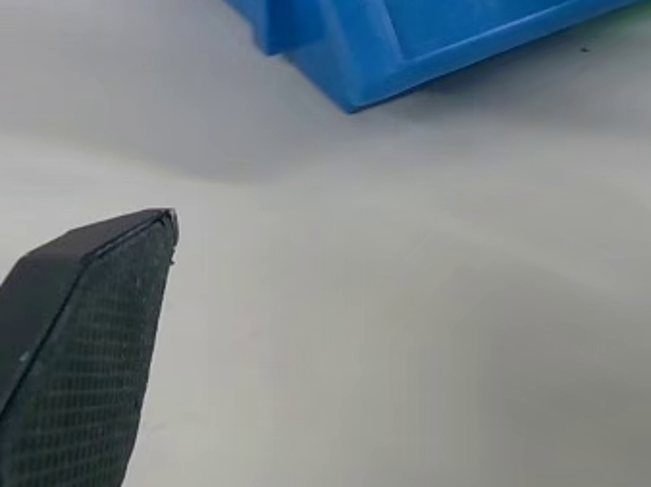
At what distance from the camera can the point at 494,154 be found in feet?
0.691

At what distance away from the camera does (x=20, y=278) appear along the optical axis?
7.7 centimetres

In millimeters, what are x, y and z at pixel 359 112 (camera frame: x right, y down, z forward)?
(10, -40, 230)

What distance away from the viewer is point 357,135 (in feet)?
0.728

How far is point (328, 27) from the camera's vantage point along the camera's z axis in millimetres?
207

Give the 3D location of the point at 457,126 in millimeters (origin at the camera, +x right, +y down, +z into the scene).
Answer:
(39, -35, 223)

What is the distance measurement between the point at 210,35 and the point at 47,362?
0.218 m

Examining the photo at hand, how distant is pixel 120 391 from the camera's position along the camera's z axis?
0.083 m

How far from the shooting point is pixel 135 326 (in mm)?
89

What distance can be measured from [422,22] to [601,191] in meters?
0.068

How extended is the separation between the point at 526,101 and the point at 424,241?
2.93 inches

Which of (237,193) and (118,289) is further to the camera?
(237,193)

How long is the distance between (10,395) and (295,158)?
15.7cm

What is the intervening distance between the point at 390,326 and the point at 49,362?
0.341ft

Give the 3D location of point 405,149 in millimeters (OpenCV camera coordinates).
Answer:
(23, -27, 216)

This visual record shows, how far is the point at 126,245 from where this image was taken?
0.285 ft

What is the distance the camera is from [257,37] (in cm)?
24.1

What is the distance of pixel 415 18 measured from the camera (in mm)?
207
